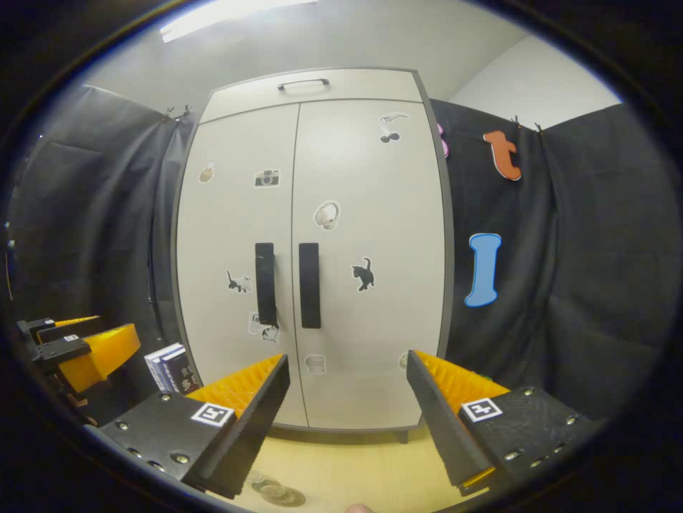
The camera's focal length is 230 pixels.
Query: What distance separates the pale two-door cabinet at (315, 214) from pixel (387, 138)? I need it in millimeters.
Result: Somewhere around 200 mm.
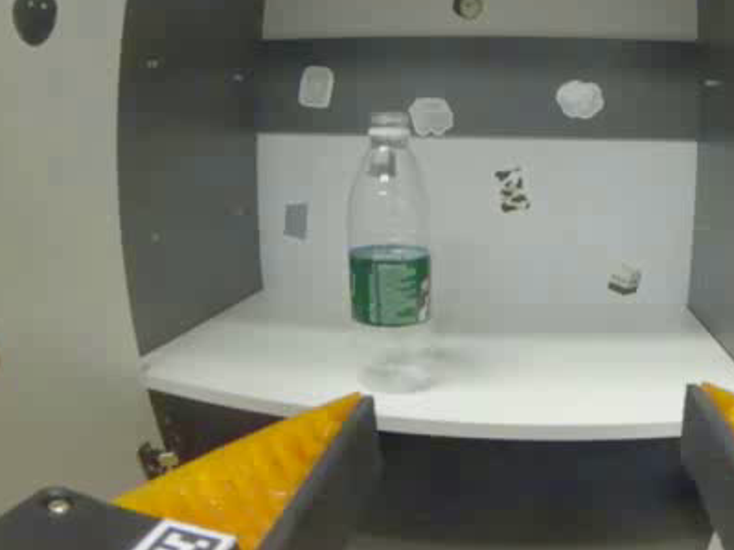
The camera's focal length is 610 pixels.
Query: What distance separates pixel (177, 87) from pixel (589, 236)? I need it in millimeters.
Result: Somewhere around 461 mm.
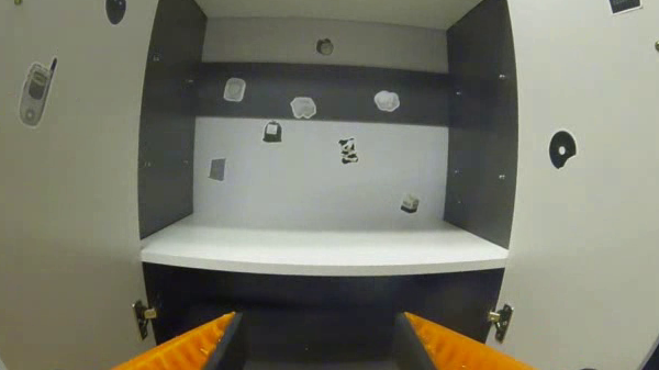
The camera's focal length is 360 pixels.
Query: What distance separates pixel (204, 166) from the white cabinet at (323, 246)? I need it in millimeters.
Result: Somewhere around 307 mm.
